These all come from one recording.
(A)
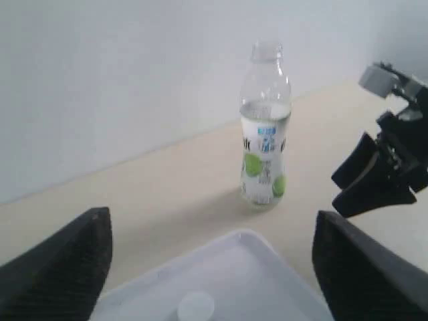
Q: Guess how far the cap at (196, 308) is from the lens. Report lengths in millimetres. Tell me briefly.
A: Looks like 341 millimeters.
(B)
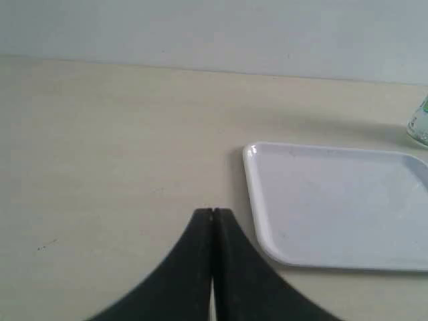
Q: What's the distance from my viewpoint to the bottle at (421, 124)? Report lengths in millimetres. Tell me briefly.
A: Roughly 506 millimeters.
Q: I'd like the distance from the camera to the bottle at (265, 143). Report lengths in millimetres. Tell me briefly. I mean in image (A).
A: Roughly 387 millimeters.
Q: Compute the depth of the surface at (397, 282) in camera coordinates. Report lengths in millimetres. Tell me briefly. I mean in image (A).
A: Approximately 74 millimeters.
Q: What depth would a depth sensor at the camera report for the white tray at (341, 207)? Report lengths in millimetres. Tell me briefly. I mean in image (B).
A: About 397 millimeters.
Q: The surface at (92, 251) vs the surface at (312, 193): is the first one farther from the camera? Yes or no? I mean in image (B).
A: no
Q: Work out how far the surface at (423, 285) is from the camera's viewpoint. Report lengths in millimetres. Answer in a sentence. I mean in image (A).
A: I'd estimate 73 millimeters.
